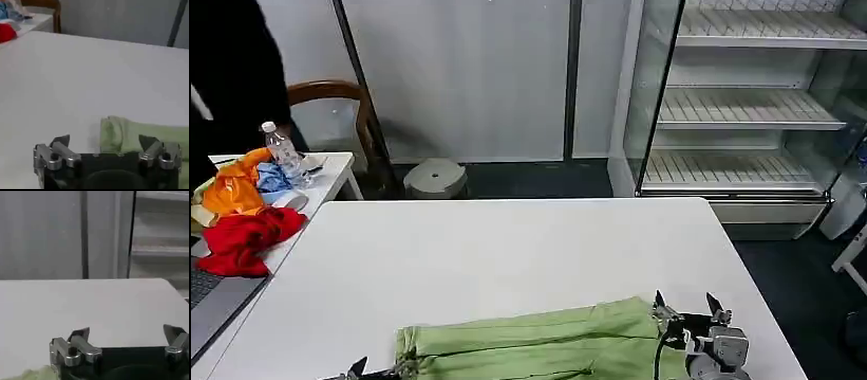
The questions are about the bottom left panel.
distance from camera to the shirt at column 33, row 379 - 31 cm
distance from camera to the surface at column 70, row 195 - 169 cm
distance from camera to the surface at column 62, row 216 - 175 cm
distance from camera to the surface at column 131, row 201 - 106 cm
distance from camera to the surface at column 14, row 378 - 32 cm
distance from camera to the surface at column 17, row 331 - 42 cm
